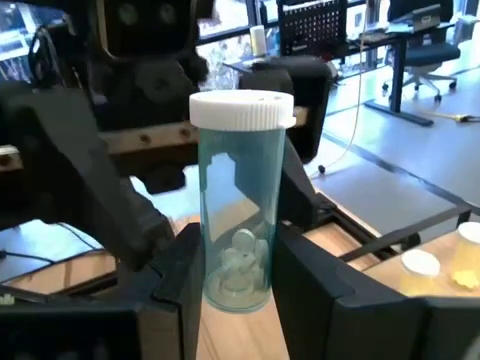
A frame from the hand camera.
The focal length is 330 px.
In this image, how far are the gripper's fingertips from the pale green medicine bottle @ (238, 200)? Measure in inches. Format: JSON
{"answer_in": 1.0}
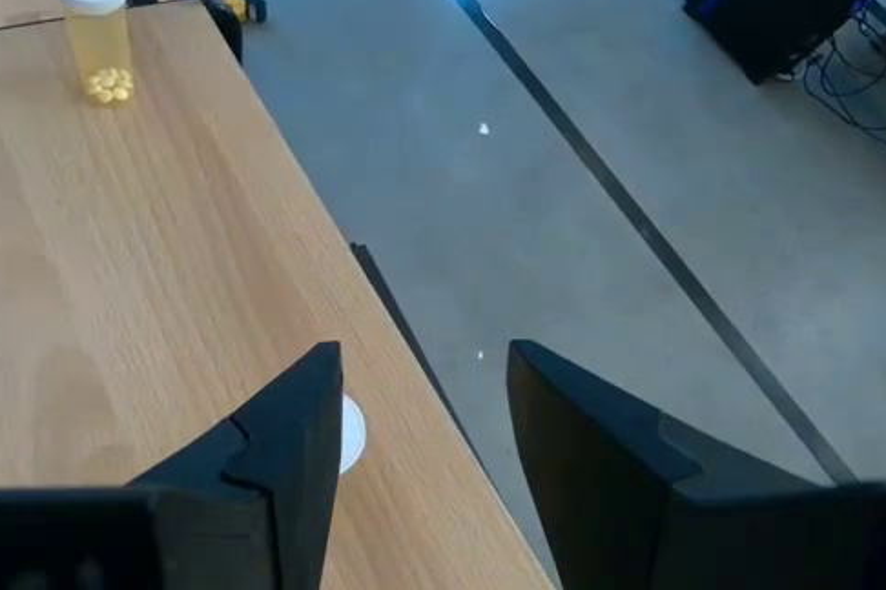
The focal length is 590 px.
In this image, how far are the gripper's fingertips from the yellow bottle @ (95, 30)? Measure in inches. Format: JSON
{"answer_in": 8.5}
